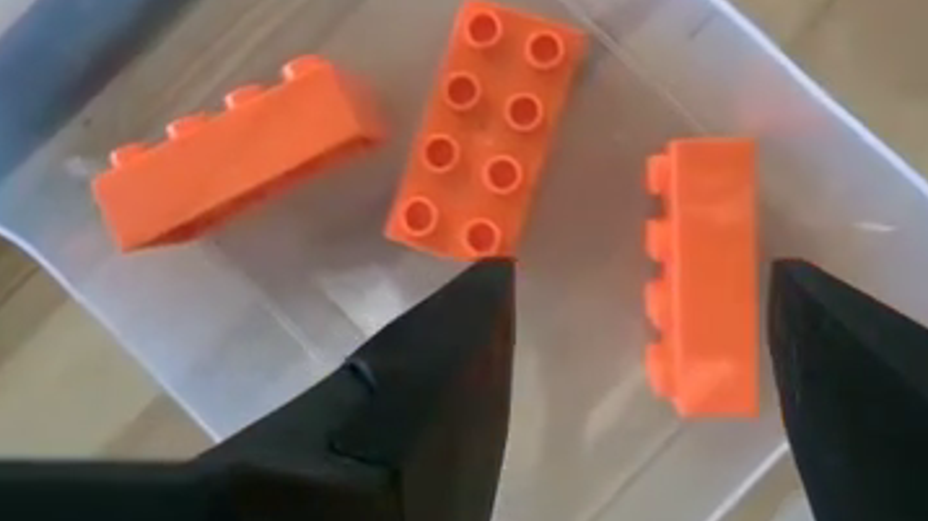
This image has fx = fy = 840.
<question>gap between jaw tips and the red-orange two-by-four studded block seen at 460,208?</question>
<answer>It's 10.2 cm.</answer>
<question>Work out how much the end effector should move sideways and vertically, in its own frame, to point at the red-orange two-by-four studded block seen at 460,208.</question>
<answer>You'd move 3.9 cm left and 2.6 cm down.</answer>
